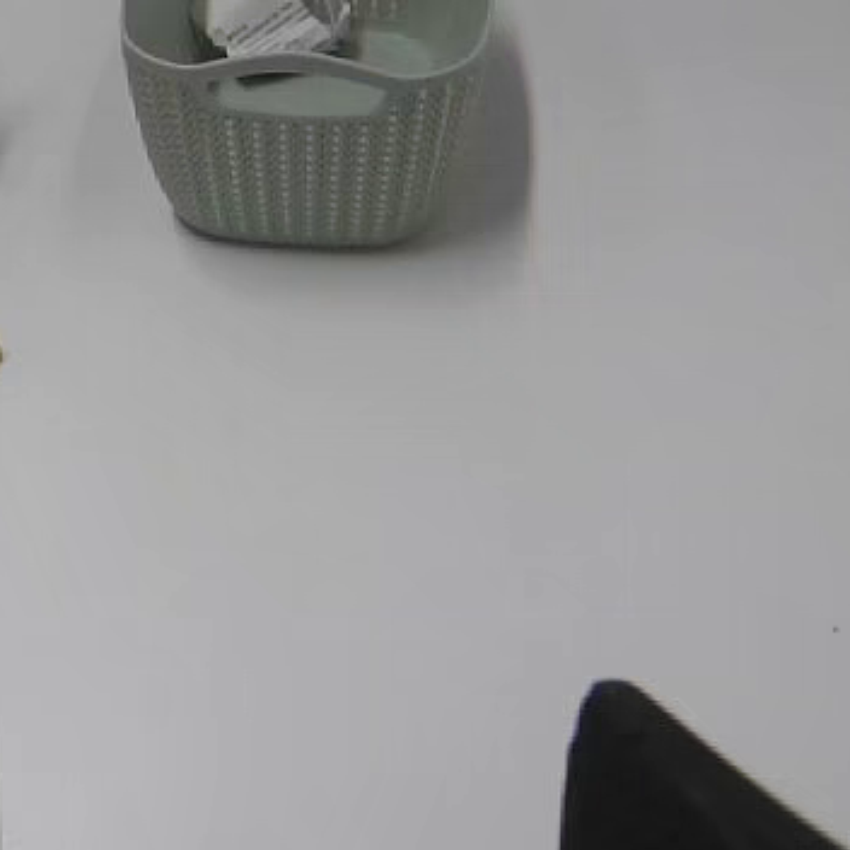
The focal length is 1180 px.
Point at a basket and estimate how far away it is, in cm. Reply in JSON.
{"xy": [317, 150], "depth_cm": 46.9}
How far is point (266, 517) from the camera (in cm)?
42.9
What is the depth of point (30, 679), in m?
0.389
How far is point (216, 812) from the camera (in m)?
0.361
